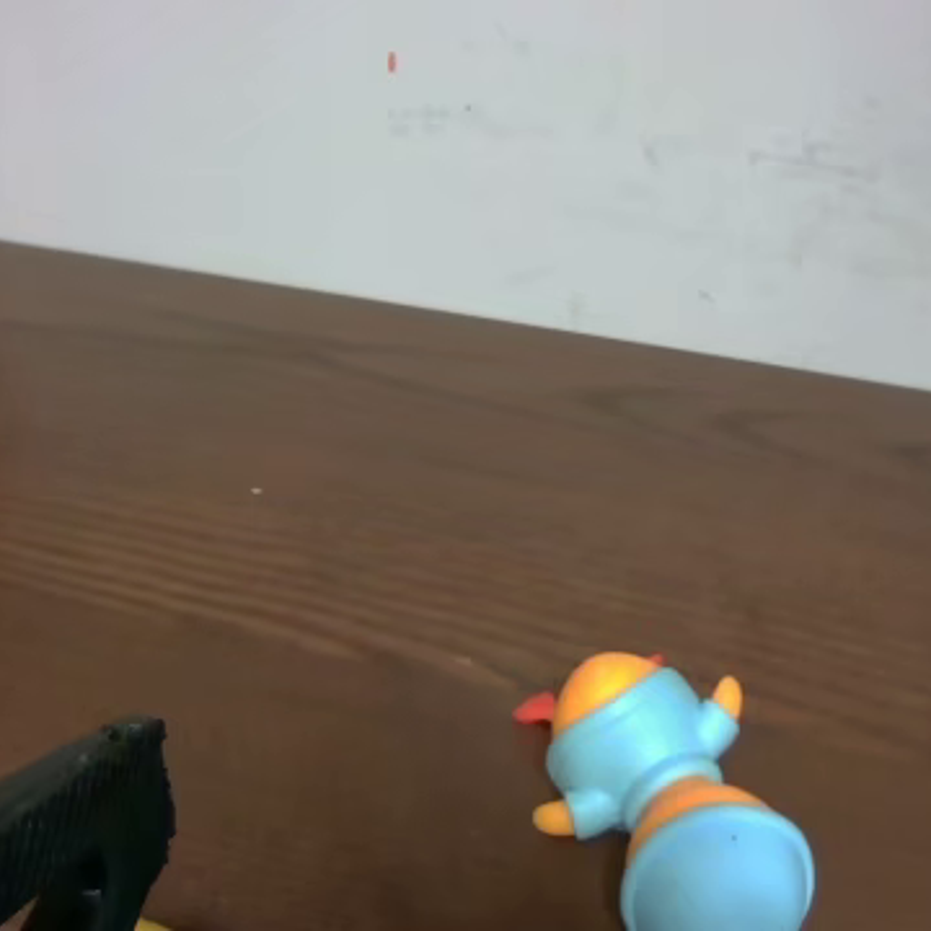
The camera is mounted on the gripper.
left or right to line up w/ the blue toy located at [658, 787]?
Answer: It's right for the blue toy located at [658, 787].
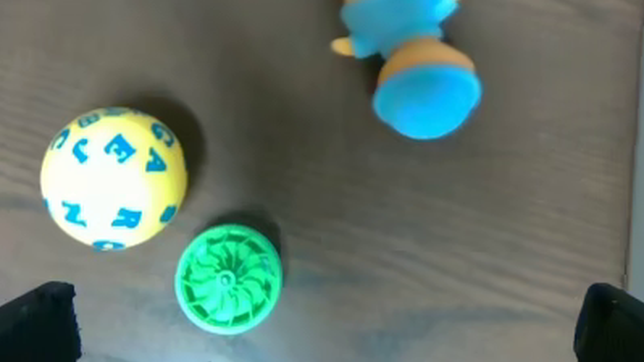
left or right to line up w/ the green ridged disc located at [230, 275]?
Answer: It's left for the green ridged disc located at [230, 275].
